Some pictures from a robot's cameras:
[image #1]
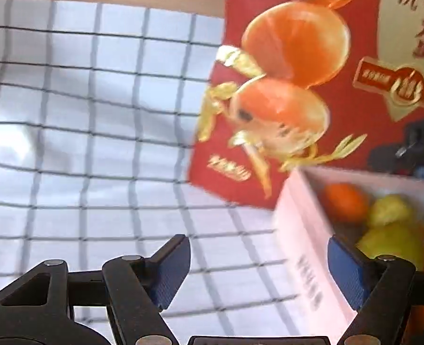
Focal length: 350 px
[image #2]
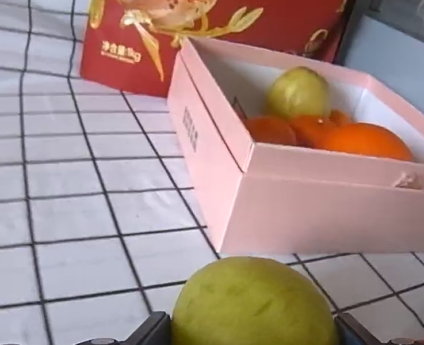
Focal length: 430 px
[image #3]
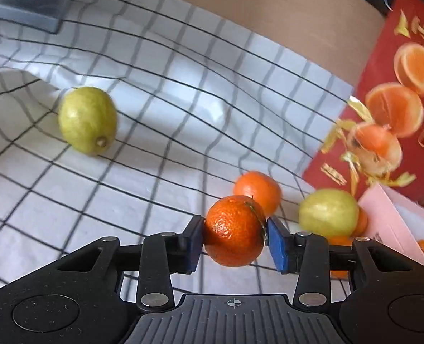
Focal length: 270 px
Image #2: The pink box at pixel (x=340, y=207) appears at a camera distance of 23 cm.
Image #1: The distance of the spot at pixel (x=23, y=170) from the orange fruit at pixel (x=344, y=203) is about 28 cm.
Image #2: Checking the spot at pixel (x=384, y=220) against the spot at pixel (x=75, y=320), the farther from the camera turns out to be the spot at pixel (x=384, y=220).
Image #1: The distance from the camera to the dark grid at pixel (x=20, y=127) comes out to 27 cm.
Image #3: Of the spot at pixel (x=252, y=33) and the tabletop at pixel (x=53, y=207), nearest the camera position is the tabletop at pixel (x=53, y=207).
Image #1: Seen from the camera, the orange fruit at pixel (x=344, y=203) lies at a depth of 30 cm.
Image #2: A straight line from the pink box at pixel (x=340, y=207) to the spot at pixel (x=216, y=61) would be 19 cm long.
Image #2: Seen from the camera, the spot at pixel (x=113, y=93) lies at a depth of 39 cm.
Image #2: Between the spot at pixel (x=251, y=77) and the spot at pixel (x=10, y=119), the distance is 21 cm.
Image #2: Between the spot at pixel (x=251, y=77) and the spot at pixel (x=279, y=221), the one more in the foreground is the spot at pixel (x=279, y=221).
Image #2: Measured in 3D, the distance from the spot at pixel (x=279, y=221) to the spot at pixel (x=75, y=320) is 12 cm.
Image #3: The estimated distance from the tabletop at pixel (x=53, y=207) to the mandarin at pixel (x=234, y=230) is 13 cm.
